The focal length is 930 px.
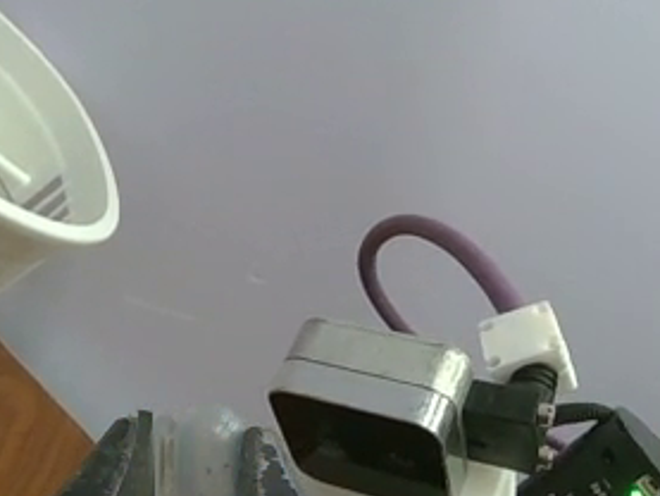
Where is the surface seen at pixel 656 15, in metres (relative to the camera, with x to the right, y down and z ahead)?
(0.232, -0.165, 0.694)

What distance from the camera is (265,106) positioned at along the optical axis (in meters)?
0.720

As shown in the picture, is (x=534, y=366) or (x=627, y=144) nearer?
(x=534, y=366)

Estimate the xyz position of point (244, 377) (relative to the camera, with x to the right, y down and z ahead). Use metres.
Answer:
(-0.071, 0.107, 0.759)

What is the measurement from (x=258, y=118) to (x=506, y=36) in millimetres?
193

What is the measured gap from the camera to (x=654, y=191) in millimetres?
717

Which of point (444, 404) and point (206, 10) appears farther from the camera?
point (206, 10)

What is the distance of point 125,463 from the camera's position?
118 millimetres

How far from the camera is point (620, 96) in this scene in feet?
2.315

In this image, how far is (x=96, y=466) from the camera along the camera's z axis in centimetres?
11.8

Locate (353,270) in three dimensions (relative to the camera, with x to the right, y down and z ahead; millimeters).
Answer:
(17, 18, 739)

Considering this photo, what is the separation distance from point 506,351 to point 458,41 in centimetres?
51.6

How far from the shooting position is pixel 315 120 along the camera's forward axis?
0.720 metres

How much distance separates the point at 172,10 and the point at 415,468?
1.864 feet

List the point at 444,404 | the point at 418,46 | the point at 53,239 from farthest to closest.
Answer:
1. the point at 418,46
2. the point at 53,239
3. the point at 444,404

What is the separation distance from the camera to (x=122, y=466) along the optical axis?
11.7 centimetres

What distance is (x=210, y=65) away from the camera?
28.19 inches

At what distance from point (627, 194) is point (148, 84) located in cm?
37.3

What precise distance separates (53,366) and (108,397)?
53 millimetres

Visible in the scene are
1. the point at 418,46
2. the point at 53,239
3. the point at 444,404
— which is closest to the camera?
the point at 444,404

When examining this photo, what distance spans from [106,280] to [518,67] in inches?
14.19

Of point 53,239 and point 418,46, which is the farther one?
point 418,46

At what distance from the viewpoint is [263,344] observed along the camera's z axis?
75.4cm
